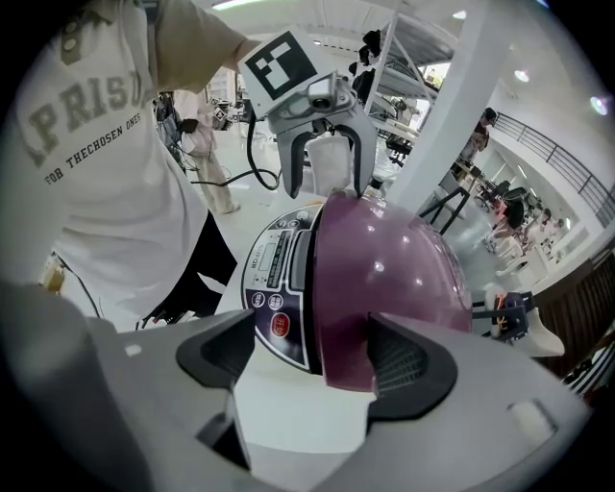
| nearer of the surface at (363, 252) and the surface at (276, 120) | surface at (363, 252) |
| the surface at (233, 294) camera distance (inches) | 12.8 |
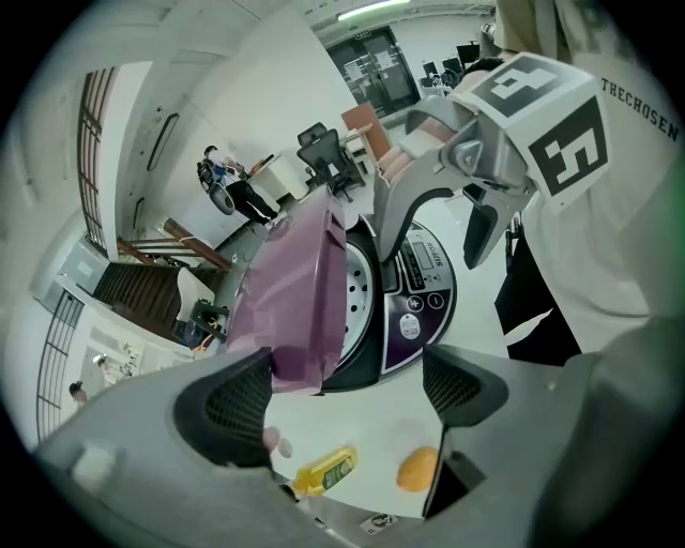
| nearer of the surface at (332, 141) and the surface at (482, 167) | surface at (482, 167) |
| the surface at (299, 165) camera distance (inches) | 92.5 |
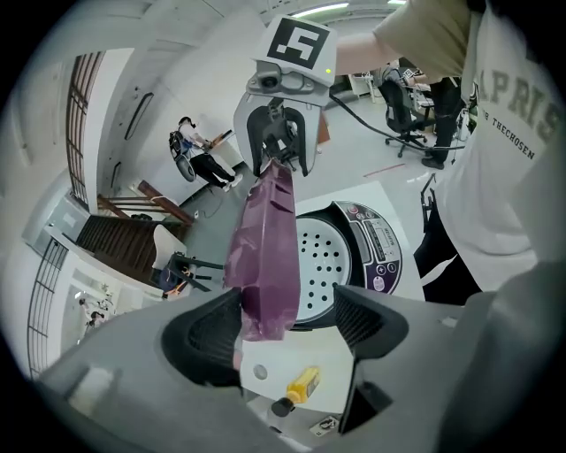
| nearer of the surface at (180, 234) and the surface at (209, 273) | surface at (209, 273) |
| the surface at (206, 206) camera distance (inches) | 103.5 |
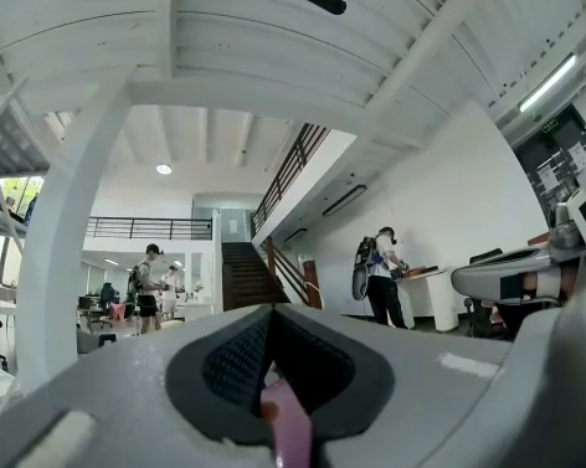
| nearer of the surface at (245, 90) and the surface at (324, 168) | surface at (245, 90) |
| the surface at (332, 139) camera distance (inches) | 90.7 |
